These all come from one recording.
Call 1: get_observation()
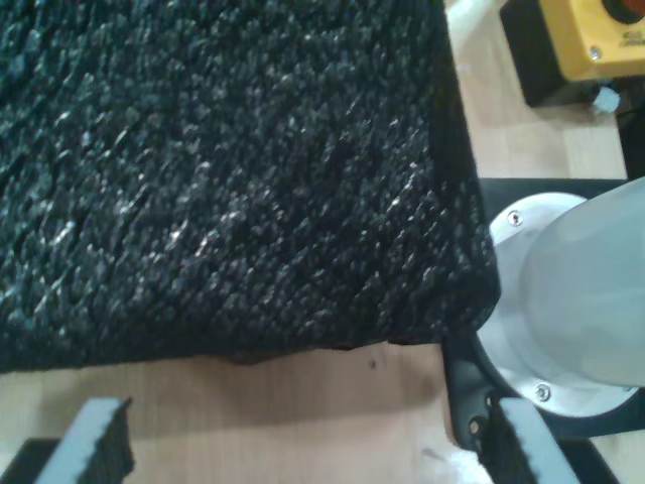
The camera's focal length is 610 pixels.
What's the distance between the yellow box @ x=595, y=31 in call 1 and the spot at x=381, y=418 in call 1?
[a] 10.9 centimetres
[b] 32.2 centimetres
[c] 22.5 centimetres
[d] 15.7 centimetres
[c]
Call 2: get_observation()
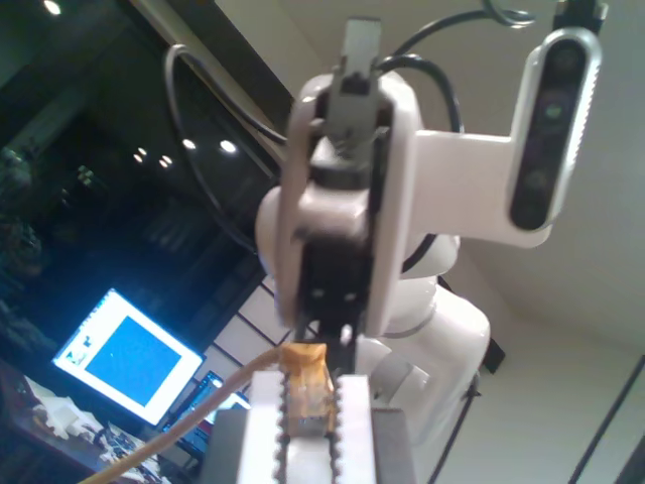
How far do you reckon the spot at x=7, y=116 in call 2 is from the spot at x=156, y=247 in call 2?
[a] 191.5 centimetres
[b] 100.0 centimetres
[b]
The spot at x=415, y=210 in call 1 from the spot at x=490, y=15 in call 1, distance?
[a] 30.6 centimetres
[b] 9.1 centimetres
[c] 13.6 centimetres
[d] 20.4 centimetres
[d]
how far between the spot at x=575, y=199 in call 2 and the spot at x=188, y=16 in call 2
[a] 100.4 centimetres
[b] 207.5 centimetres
[b]
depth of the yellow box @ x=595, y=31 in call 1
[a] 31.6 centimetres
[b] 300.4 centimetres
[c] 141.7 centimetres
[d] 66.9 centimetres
[a]
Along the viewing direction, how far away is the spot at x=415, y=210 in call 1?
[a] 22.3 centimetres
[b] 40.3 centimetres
[a]
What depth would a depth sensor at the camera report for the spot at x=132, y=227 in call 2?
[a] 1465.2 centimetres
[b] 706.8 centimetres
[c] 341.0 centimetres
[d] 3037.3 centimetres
[c]
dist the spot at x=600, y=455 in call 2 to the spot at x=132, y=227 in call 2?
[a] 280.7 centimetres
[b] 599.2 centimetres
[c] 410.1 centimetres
[a]
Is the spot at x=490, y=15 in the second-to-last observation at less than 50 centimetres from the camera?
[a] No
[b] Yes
[b]
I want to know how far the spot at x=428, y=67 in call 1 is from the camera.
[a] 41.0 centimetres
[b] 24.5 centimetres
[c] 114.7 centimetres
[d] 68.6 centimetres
[b]
